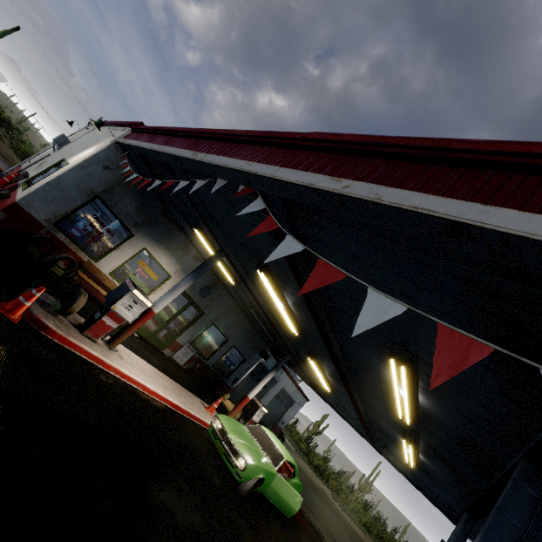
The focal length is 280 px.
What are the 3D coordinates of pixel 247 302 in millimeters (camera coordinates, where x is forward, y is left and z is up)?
(13386, 1139, -1525)

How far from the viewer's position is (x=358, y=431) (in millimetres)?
12633

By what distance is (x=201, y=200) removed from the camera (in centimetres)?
706

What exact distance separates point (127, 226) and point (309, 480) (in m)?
25.0

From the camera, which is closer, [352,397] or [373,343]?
[373,343]

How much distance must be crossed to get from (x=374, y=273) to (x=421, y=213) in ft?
5.13

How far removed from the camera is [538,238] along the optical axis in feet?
4.74

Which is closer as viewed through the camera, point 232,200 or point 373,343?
point 373,343

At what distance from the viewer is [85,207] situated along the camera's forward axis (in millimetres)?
8988

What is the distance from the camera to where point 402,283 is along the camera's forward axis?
10.2 ft

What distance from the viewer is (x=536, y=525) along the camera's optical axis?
16.1 feet

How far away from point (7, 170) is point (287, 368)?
70.1ft

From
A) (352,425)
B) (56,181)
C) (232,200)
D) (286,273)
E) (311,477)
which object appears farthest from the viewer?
(311,477)

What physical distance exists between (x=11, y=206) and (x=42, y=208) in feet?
2.16

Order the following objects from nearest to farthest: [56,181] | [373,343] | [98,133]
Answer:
[373,343] → [56,181] → [98,133]

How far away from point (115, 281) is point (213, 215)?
5.64m

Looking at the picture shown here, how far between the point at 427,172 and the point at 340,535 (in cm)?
2049

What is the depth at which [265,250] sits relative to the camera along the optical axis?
593 centimetres

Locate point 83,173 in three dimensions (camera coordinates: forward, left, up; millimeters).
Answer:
(8577, 5717, 2962)

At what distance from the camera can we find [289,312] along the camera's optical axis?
7.78 meters

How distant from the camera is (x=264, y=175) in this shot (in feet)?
10.4

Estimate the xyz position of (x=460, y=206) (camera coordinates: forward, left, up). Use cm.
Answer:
(179, -122, 41)

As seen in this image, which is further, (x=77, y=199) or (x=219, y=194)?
(x=77, y=199)
